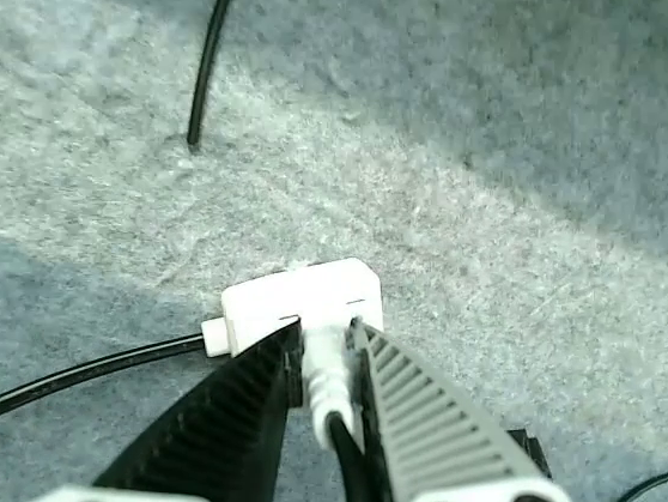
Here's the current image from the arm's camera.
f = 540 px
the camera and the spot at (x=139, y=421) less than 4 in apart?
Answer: no
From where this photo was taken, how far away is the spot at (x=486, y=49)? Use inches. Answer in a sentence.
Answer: The distance from the camera to the spot at (x=486, y=49) is 7.4 in.
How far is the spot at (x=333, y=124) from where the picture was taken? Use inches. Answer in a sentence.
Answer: From the lens, the spot at (x=333, y=124) is about 7.1 in away.
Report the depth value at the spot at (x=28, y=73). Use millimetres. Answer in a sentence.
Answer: The range from the camera to the spot at (x=28, y=73) is 154 mm.
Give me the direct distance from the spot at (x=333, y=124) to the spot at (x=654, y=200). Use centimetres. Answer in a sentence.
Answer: The spot at (x=333, y=124) and the spot at (x=654, y=200) sit about 14.0 cm from each other.
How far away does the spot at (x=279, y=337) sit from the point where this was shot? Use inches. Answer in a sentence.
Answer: The distance between the lens and the spot at (x=279, y=337) is 5.2 in.
